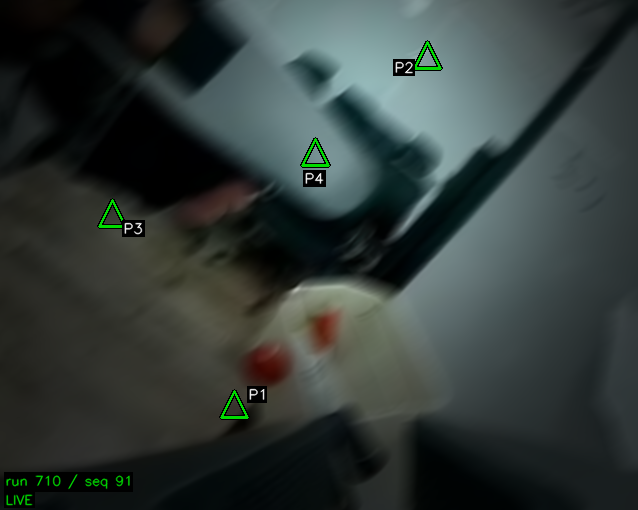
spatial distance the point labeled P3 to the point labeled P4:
187.1 cm.
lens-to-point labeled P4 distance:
9.3 cm.
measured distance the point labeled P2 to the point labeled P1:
265.6 cm.
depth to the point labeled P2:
218.6 cm.
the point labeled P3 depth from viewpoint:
158.6 cm.
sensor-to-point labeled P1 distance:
115.8 cm.
